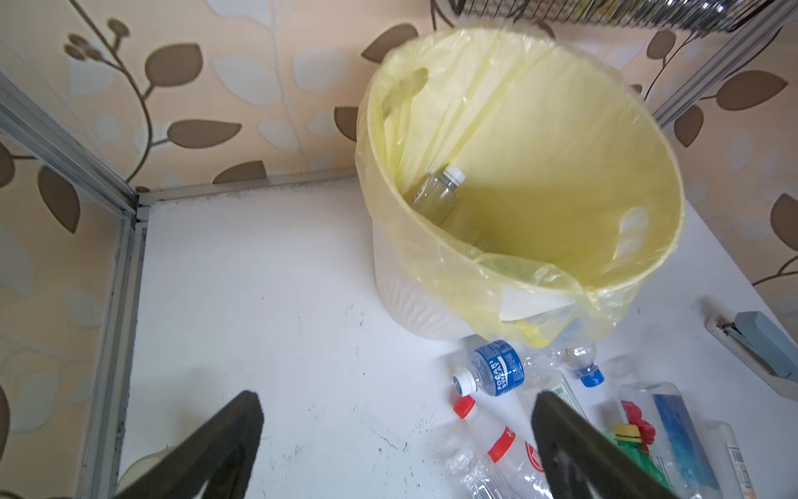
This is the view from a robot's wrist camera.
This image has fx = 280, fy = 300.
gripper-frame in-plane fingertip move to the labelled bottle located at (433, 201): Right: 5.4 centimeters, then down: 4.1 centimeters.
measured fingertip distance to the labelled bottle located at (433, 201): 34.4 centimeters.
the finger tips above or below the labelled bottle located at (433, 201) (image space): Below.
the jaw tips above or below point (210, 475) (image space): Above.
